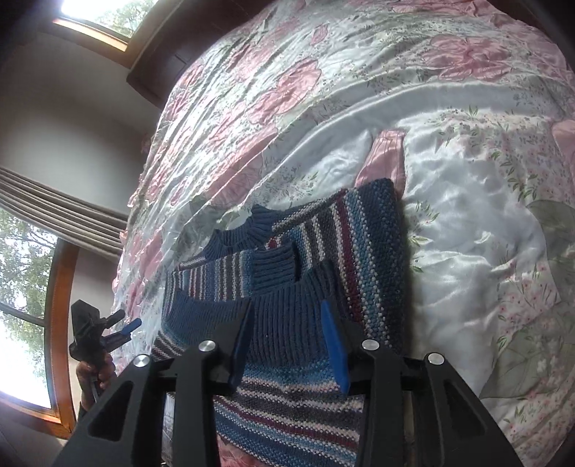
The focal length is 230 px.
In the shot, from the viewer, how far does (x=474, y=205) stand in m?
0.133

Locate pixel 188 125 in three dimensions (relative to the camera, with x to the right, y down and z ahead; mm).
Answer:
(-415, -463, 812)

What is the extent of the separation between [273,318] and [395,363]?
0.611 feet

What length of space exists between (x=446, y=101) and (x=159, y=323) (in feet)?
2.249

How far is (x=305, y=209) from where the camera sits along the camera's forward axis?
10.61 inches

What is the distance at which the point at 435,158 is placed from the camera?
0.168 meters

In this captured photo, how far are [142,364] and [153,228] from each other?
2.528ft

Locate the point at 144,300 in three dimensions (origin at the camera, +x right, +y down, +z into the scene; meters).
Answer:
(-0.444, 0.200, 0.572)

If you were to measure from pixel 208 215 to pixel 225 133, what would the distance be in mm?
265

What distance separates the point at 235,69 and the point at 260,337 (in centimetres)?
92.9

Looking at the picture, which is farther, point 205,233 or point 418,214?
point 205,233

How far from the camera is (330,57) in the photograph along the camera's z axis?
34.8 cm

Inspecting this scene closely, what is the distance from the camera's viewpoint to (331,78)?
1.059 ft

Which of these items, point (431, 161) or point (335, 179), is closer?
point (431, 161)

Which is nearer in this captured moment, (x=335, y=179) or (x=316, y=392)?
(x=316, y=392)

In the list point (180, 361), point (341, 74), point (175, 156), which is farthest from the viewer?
point (175, 156)

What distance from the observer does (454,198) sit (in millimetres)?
148

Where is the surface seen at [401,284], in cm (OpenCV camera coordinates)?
(8.8, 3.8, 15.4)

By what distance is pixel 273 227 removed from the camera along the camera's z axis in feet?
0.998

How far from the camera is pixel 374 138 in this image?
0.230m

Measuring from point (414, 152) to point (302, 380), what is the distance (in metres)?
0.249

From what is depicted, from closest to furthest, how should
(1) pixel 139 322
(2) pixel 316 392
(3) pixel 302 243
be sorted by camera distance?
(2) pixel 316 392 < (3) pixel 302 243 < (1) pixel 139 322

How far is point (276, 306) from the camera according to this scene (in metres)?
0.237
